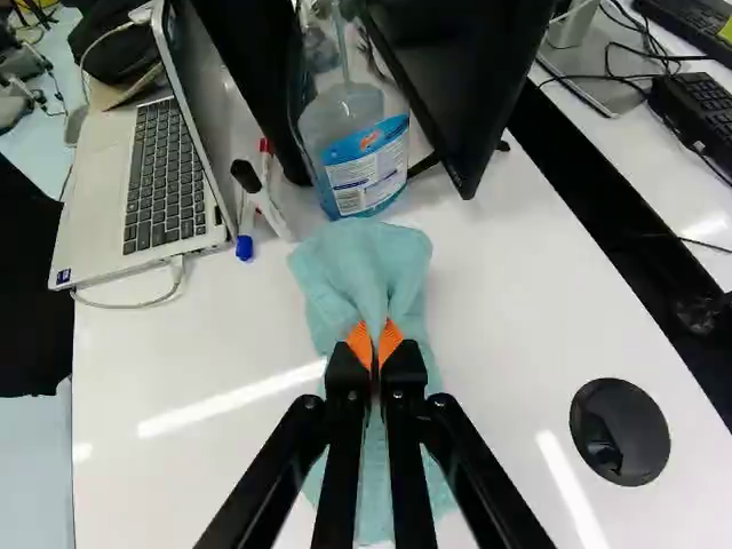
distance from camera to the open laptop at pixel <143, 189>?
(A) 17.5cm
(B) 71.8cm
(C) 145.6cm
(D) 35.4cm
D
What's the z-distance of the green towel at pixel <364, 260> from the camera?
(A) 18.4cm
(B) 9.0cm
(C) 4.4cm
A
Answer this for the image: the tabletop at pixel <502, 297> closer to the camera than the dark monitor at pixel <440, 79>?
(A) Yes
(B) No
B
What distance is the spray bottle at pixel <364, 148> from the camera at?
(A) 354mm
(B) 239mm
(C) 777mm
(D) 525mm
B
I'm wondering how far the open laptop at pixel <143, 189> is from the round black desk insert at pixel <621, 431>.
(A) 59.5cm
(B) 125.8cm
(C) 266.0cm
A
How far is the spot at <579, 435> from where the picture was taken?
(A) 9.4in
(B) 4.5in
A
